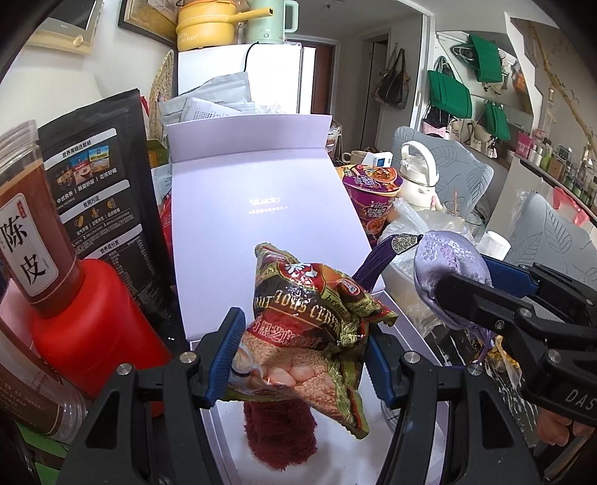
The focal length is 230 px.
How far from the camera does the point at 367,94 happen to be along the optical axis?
231.4 cm

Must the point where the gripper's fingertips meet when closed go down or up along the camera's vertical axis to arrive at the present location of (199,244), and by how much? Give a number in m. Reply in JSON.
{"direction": "up", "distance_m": 0.043}

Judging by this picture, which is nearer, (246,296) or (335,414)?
(335,414)

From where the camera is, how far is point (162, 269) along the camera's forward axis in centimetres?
23.5

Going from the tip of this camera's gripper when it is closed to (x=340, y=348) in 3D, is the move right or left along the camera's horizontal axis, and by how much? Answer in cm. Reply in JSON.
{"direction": "right", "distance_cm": 1.8}

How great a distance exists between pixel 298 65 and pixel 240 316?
0.898 metres

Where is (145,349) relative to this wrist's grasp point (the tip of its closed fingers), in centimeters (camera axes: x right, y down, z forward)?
(-12.2, 4.4, 1.2)

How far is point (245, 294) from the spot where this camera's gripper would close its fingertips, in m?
0.098

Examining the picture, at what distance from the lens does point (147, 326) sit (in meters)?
0.161

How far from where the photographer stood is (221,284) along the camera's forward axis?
0.213 meters

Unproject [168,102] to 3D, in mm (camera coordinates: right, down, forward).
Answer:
(-258, -300, 331)

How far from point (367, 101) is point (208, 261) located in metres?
3.053

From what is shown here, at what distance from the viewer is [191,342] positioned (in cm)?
18.7

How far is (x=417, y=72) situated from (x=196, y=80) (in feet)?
5.411

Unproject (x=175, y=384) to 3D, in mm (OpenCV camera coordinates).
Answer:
(-40, 43, 58)

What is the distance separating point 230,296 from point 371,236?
312 millimetres

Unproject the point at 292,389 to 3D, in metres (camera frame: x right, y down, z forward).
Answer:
(-0.002, 0.048, 0.071)

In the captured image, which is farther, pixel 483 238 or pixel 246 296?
pixel 483 238

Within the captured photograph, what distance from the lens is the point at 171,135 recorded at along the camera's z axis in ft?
0.739

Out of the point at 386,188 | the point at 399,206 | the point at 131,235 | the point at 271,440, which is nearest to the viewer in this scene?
the point at 271,440

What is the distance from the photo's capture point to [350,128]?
2.873m

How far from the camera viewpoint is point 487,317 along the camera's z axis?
2.74 inches

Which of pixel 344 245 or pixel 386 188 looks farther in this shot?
pixel 386 188

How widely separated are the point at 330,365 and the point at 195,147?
0.935 feet

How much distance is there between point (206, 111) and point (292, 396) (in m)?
0.422

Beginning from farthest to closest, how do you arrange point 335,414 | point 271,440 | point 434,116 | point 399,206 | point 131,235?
point 434,116, point 399,206, point 131,235, point 271,440, point 335,414

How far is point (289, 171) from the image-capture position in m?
0.285
